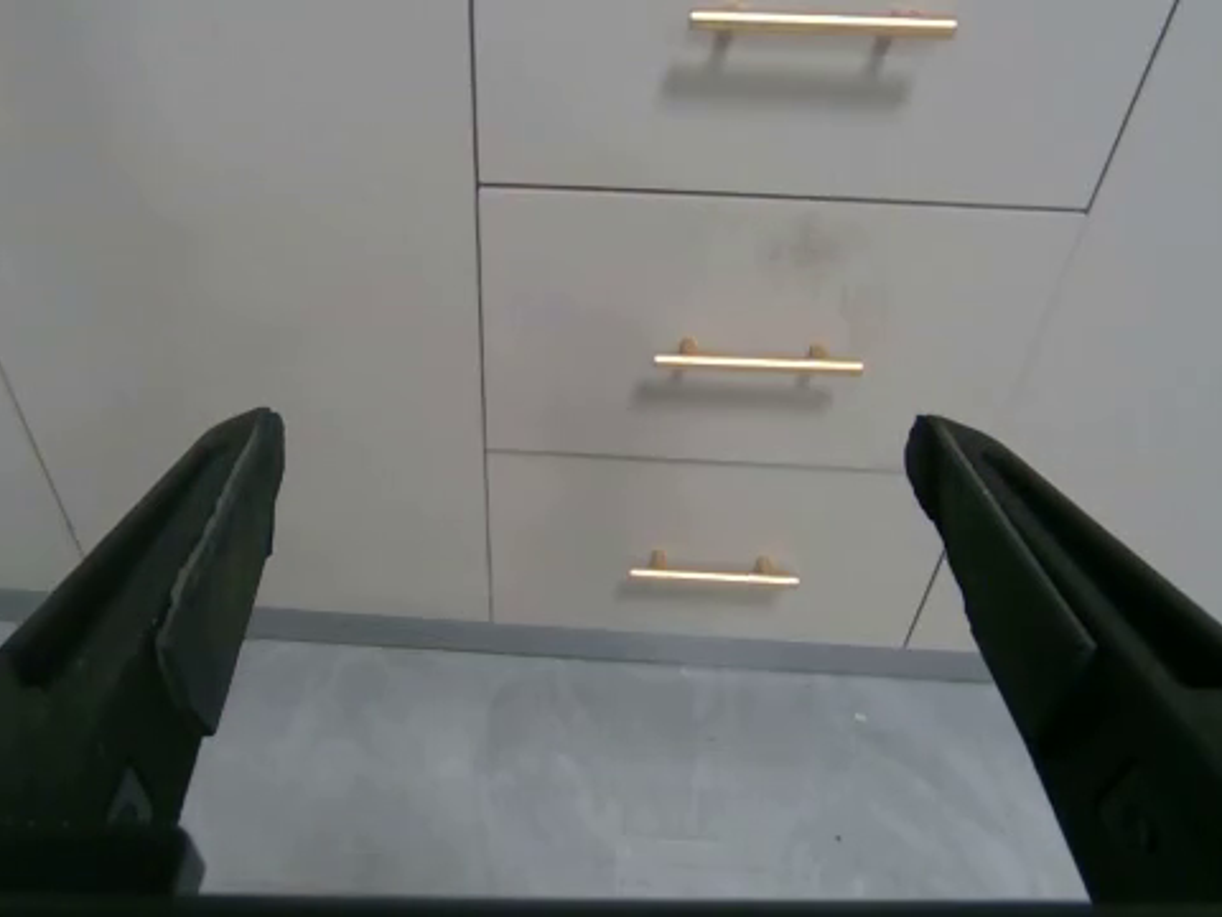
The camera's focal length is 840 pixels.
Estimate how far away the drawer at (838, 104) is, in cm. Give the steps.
Real span ~ 41.2 cm
Endpoints: (479, 104), (1129, 104)
Apparent span = 1129 - 479 = 650 px
Distance = focal length * real span / apparent span = 840 * 41.2 / 650 = 53.2 cm
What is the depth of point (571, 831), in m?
0.800
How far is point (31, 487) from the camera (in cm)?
77.9
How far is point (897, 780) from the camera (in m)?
0.844
